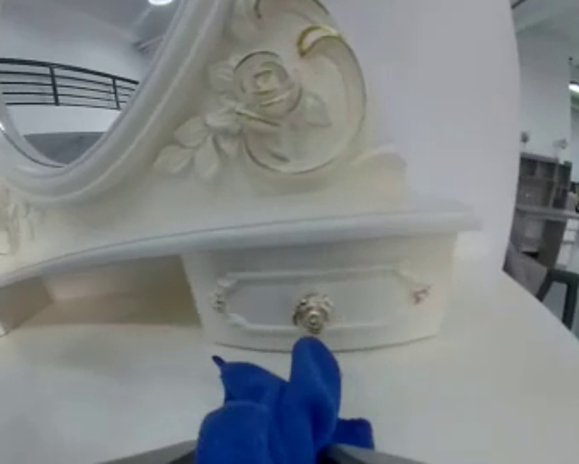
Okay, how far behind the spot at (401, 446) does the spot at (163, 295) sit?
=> 19.8 cm
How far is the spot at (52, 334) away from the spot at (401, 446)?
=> 37.8 cm
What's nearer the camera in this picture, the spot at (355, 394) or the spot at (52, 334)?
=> The spot at (355, 394)
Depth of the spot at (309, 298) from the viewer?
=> 14.0 cm
